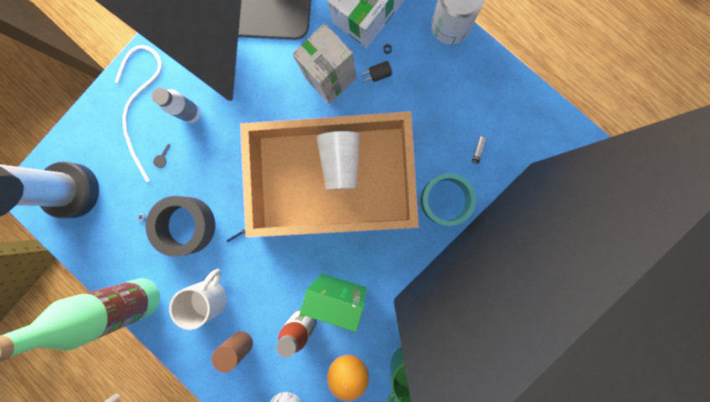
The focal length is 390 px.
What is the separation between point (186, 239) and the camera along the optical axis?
0.765 metres

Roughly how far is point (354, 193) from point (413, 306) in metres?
0.253

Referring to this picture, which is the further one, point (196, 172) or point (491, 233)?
point (196, 172)

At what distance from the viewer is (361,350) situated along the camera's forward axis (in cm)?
73.8

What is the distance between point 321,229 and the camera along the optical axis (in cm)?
67.5

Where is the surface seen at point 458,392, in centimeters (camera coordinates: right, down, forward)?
(7.6, 14.1, 28.8)

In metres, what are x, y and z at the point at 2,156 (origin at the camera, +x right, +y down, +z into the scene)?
(-1.497, -0.190, 1.662)

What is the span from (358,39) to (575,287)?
0.613 m

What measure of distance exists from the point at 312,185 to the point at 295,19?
0.323 metres

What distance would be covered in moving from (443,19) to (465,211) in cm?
33.6

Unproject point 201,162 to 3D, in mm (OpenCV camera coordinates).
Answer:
(-302, -75, 769)

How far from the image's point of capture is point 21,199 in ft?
2.102

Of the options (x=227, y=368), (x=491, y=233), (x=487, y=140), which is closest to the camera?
(x=491, y=233)

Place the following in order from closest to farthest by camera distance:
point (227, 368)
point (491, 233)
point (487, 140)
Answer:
point (491, 233) → point (227, 368) → point (487, 140)

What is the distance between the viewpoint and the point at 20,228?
1647mm

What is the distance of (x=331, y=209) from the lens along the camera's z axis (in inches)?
29.42

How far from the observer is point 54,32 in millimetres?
1512

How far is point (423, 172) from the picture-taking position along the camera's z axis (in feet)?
2.436

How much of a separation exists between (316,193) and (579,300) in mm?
545

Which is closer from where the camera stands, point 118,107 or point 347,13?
point 347,13

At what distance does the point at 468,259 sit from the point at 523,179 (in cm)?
21.4

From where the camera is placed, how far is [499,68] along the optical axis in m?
0.740
